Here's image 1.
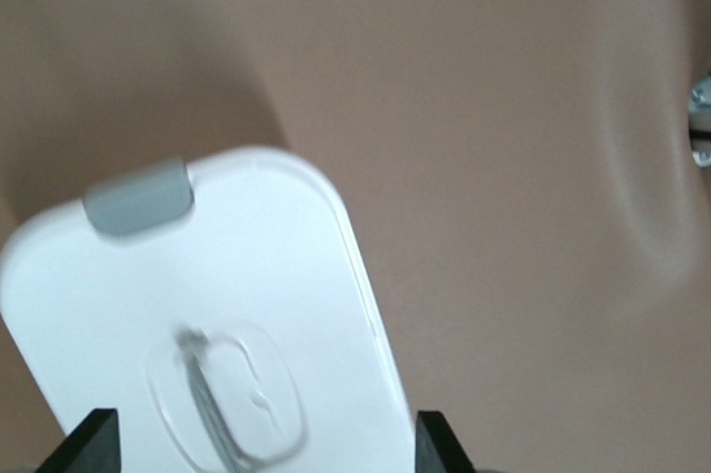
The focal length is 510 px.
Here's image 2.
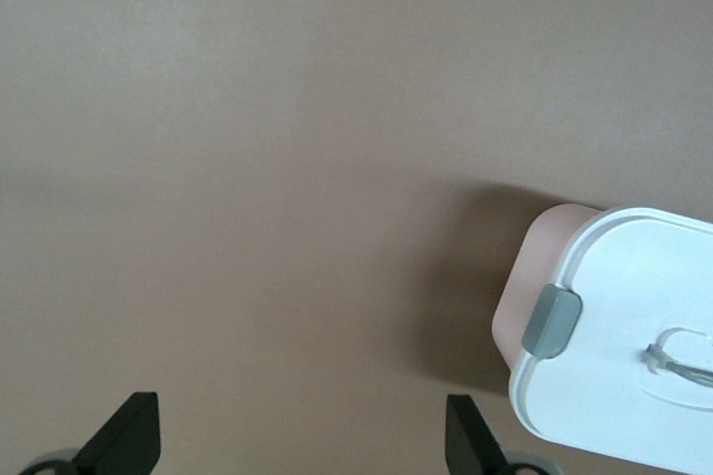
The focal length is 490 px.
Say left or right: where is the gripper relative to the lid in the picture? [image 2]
left
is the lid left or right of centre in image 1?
left
